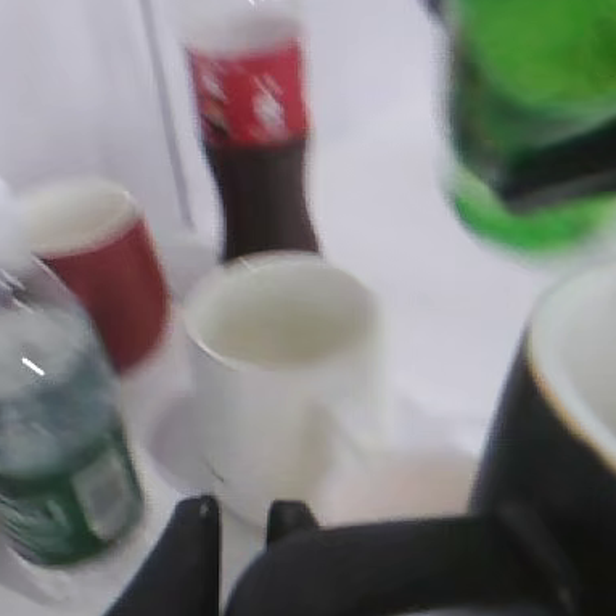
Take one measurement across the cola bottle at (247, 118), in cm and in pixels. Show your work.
Real size ≈ 5.5 cm
Edge pixels: (199, 123), (307, 114)
Apparent size = √((307 − 199)² + (123 − 114)²) = 108 px
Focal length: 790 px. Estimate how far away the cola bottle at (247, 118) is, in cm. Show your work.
Depth = focal length × real size ÷ apparent size = 790 × 5.5 ÷ 108 = 40.2 cm
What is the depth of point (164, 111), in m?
0.529
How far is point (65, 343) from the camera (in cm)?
27.4
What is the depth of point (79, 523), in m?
0.299
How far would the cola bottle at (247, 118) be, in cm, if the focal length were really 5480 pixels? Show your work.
Depth = focal length × real size ÷ apparent size = 5480 × 5.5 ÷ 108 = 279.1 cm
